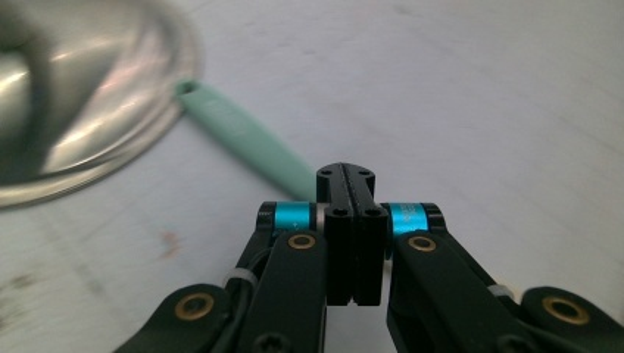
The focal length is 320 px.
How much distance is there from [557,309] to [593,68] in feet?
0.67

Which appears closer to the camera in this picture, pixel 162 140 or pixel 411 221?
pixel 411 221

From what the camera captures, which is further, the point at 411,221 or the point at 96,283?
the point at 96,283

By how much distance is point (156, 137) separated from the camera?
0.461 feet

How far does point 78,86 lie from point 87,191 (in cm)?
5.3

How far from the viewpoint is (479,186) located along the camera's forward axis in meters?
0.14

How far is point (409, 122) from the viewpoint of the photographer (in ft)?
0.52

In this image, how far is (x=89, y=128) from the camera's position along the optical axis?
0.14m

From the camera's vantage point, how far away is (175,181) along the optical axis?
5.21 inches

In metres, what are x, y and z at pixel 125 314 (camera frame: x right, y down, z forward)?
(-0.063, 0.047, 0.108)

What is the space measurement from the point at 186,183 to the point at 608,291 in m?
0.17

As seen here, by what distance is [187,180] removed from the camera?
13.3cm

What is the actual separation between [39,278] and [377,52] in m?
0.18

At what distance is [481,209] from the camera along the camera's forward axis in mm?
138

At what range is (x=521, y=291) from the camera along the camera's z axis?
0.12m

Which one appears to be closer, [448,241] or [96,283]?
[448,241]

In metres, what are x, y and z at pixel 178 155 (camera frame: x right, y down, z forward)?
(-0.058, -0.009, 0.138)
